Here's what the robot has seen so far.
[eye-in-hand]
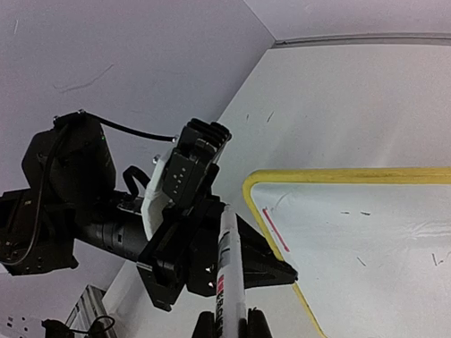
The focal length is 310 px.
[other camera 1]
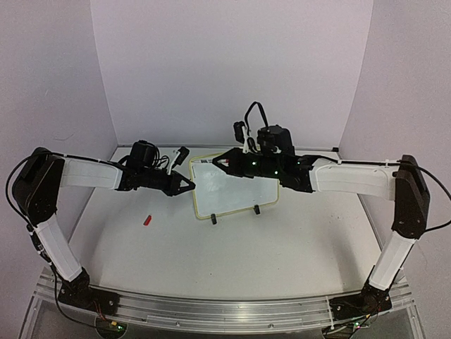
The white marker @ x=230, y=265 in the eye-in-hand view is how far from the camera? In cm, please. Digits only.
11.4
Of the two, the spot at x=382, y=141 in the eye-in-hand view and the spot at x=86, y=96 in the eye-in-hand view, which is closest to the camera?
spot at x=382, y=141 in the eye-in-hand view
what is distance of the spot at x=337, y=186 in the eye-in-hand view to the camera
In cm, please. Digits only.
13.4
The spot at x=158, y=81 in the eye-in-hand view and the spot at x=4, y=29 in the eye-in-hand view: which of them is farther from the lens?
spot at x=158, y=81 in the eye-in-hand view
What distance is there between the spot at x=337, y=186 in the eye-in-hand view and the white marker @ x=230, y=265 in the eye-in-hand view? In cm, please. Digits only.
6.1
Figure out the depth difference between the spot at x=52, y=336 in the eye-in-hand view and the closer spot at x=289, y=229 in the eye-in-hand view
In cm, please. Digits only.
21.7
